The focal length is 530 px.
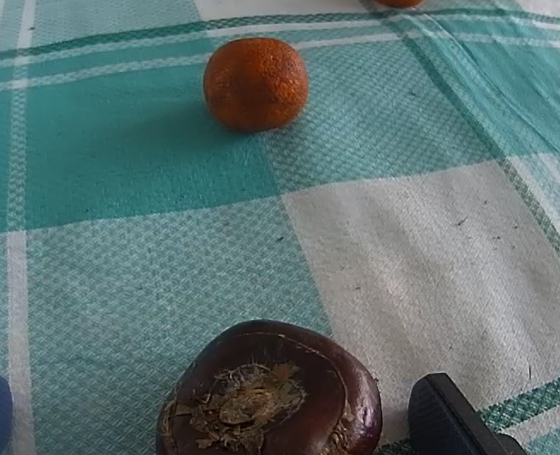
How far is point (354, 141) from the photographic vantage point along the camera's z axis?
0.168 meters

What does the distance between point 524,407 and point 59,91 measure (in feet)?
0.574

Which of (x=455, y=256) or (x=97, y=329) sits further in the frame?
(x=455, y=256)

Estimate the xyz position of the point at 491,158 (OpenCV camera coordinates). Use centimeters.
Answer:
(7.3, -2.3, 17.0)

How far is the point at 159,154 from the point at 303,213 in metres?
0.047

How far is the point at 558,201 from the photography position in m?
0.161

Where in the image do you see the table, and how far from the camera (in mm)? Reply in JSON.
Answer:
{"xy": [511, 146], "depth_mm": 176}

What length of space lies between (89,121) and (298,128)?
0.068 meters

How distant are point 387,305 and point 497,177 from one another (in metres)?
0.066

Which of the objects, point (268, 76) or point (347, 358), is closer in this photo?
point (347, 358)

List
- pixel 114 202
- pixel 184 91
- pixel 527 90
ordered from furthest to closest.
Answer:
pixel 527 90
pixel 184 91
pixel 114 202

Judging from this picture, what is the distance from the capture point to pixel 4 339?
11.2cm

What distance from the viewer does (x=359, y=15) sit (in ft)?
0.723

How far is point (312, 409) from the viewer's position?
8.9cm

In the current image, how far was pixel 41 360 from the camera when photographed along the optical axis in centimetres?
11.1

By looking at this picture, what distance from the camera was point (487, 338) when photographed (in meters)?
0.127

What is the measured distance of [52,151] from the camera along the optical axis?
0.152 meters

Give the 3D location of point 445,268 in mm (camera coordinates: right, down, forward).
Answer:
(46, 11, 140)
